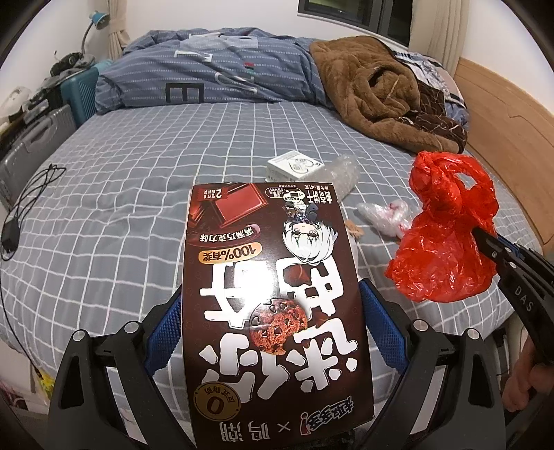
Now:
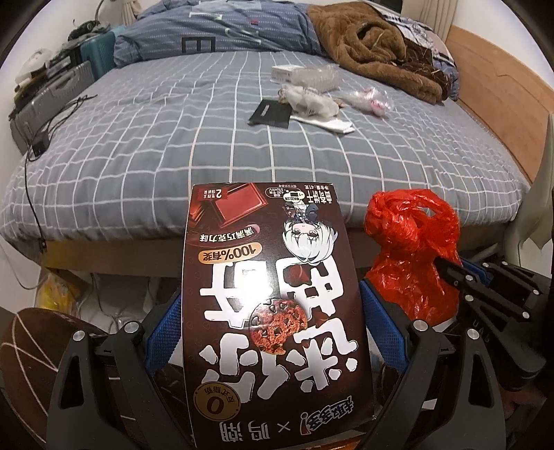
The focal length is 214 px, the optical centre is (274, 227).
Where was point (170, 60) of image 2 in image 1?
[154, 110]
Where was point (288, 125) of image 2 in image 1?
hidden
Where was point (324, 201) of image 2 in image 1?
moved
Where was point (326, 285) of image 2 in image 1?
moved
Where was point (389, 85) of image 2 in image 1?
[405, 151]
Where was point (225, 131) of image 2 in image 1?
hidden
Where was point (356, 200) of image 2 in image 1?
hidden
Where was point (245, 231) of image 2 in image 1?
moved
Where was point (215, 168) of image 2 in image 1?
hidden
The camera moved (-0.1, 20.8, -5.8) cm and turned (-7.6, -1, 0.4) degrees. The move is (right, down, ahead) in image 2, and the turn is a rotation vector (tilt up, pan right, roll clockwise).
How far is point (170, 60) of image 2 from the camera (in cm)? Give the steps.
Same point in image 1: (154, 110)
Lens distortion: too large to triangulate
Depth ≈ 60.1 cm
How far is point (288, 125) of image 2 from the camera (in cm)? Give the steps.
Same point in image 1: hidden, so can't triangulate
Depth ≈ 28.8 cm
